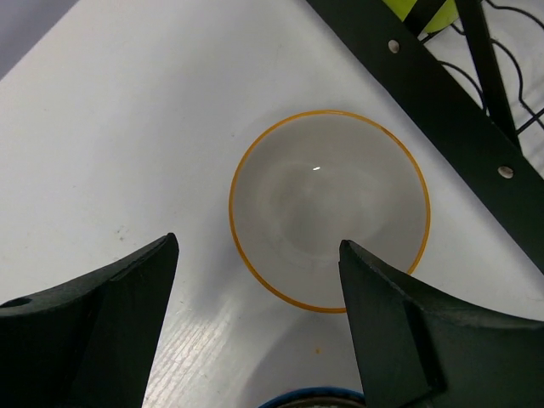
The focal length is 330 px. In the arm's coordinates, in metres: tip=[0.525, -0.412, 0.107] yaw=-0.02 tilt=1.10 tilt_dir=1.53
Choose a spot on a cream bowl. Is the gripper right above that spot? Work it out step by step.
Cream bowl: pixel (325, 178)
Spot straight below the gripper: (258, 253)
Gap right in the image ≈ 0.047 m
Gap up in the image ≈ 0.056 m
Image right, in the arm's axes = (cos(yaw), sin(yaw)) = (cos(-0.02), sin(-0.02)) = (1.000, -0.020)
Image up, in the arm's axes = (-sin(yaw), cos(yaw)) = (0.020, 1.000)
Move = gap right * image right + gap up * image up = 0.047 * (1.000, -0.020) + 0.056 * (0.020, 1.000) = (0.048, 0.055) m
Target = tip + move = (0.525, -0.412) + (0.048, 0.055) = (0.573, -0.357) m
Distance to move = sqrt(0.048^2 + 0.055^2) = 0.073 m
Lined up (within 0.02 m)? 0.073 >= 0.02, so no
